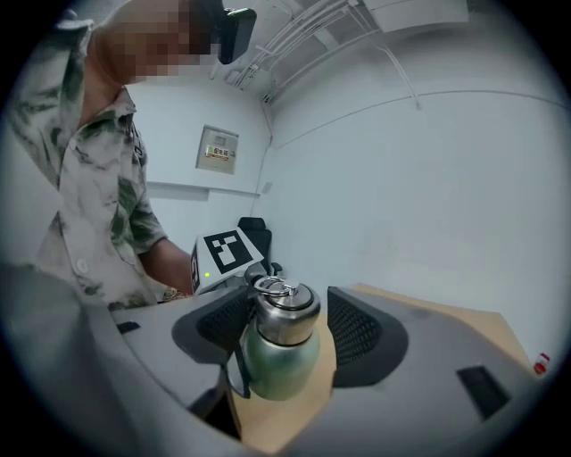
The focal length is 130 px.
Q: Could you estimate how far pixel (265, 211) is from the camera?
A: 2.11 m
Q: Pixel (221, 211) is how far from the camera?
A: 1.79 m
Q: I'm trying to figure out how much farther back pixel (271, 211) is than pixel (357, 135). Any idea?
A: 0.94 m
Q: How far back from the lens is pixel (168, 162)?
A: 1.24 m
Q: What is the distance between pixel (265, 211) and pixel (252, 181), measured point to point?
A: 0.51 m
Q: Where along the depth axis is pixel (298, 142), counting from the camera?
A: 1.64 m
